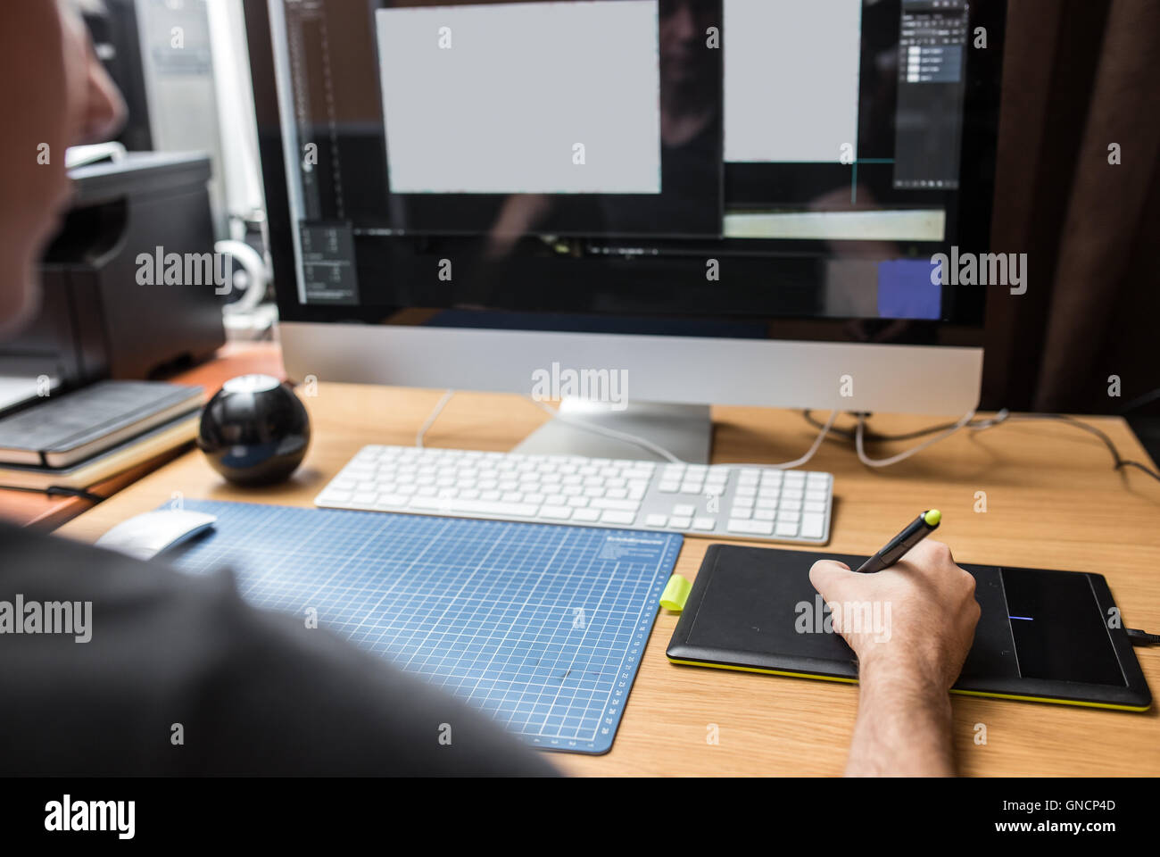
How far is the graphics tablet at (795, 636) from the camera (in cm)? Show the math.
Opposite edges: (688, 599), (1133, 645)
True size ≈ 32.4 cm
Size in pixels = √((1133 − 688)² + (645 − 599)²) = 447 px
Focal length ≈ 980 px
Depth = focal length × true size ÷ size in pixels = 980 × 32.4 ÷ 447 = 71.0 cm
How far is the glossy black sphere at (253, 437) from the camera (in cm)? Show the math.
Opposite edges: (198, 430), (310, 430)
True size ≈ 11.4 cm
Size in pixels = 310 − 198 = 112 px
Depth = focal length × true size ÷ size in pixels = 980 × 11.4 ÷ 112 = 99.8 cm
